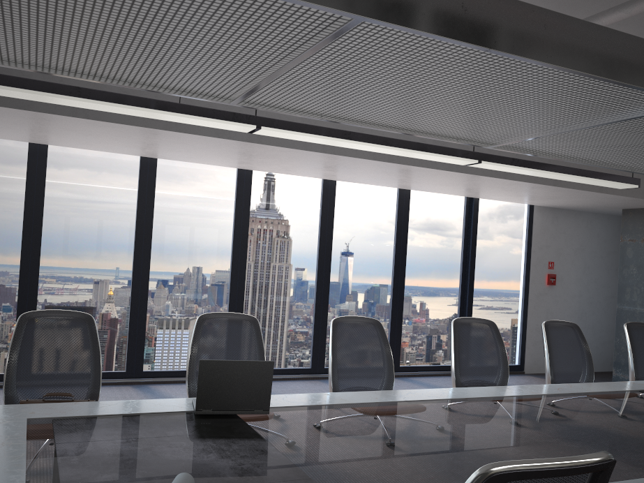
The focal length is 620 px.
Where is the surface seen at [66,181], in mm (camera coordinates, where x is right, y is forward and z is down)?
(-2768, 6703, -646)

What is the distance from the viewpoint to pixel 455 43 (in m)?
2.07

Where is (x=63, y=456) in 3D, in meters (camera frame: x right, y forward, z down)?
(-0.97, 2.31, 0.81)

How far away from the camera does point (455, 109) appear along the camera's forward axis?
3009mm

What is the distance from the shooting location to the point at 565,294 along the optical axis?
970cm

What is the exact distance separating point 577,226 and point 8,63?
8955 millimetres

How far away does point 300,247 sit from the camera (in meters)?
7.88

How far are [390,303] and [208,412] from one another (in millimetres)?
5645

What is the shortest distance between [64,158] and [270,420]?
189 inches

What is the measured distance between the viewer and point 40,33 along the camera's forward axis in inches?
90.0

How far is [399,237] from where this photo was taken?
8.49 meters

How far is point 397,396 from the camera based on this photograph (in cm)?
371

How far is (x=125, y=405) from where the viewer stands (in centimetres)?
310

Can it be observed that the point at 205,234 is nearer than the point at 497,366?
No

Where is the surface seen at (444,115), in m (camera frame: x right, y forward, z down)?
(0.62, 3.15, -0.64)

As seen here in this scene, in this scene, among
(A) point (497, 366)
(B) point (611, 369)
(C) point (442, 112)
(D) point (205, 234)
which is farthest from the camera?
(B) point (611, 369)

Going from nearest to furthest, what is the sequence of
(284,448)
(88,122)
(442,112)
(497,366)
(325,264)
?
(284,448)
(442,112)
(497,366)
(88,122)
(325,264)

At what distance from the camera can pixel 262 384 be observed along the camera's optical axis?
120 inches

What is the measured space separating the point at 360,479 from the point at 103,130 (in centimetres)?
416

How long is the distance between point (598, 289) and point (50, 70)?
30.7 ft

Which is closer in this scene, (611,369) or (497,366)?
(497,366)

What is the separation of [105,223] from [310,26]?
5.39 m

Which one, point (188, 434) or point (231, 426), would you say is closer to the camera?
point (188, 434)
